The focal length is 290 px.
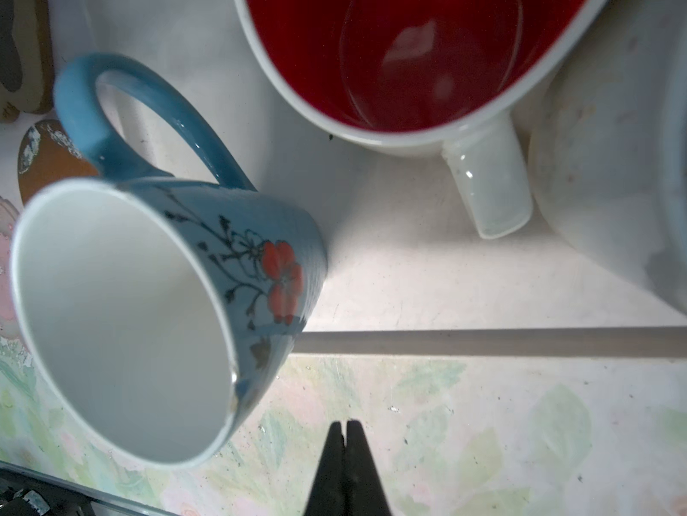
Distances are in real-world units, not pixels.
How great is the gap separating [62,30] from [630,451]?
1.327 feet

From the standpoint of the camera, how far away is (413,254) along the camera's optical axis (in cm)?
15.3

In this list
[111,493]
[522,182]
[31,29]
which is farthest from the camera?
[111,493]

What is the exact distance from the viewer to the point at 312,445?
21.0 cm

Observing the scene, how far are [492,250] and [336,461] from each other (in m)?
0.113

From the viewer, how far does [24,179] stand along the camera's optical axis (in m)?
0.225

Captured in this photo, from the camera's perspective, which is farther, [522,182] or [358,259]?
[358,259]

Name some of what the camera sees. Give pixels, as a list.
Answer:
- blue mug [124, 321]

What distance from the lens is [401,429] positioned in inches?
7.18

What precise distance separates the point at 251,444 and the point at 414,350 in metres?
0.166

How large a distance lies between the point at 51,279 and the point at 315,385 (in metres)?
0.148

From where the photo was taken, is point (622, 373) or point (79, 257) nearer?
point (79, 257)

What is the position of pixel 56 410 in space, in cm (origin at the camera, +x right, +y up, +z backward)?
(-32.4, -16.1, -31.9)

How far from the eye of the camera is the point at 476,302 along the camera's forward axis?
0.149m

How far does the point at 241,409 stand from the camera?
83 mm

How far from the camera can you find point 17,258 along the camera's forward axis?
8.3cm

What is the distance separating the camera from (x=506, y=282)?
0.142 m

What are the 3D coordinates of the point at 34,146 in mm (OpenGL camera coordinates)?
(-225, 75, -213)
